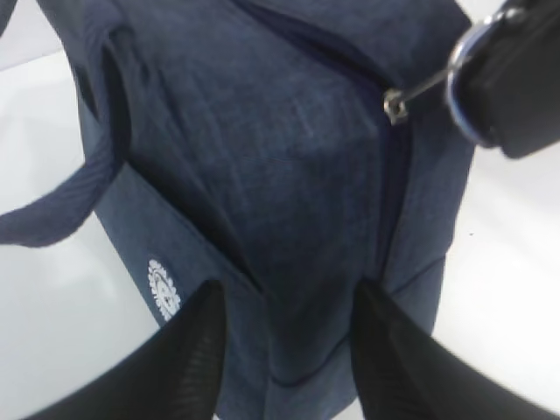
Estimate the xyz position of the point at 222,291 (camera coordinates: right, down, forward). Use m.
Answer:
(-0.014, 0.024, 0.108)

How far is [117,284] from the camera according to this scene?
0.973 feet

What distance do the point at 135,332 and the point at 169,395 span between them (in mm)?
229

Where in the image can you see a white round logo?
(164, 290)

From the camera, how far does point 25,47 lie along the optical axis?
446 millimetres

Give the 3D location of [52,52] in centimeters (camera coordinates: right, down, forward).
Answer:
(-24.1, -15.2, 45.9)

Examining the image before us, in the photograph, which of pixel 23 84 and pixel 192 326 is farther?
pixel 23 84

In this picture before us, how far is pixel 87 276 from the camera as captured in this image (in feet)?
0.983

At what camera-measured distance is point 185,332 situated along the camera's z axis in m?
0.087

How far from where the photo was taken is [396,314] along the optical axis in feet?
0.313

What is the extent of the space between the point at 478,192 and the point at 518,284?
0.275 feet

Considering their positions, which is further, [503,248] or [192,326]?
[503,248]

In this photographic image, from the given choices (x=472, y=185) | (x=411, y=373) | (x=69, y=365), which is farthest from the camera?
(x=472, y=185)

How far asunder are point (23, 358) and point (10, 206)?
12.5cm

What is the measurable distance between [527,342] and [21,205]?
37.5 centimetres

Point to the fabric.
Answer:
(289, 175)

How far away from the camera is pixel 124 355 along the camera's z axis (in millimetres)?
267

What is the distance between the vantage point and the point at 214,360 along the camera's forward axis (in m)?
0.102

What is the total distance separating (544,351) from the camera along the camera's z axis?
27.9 cm
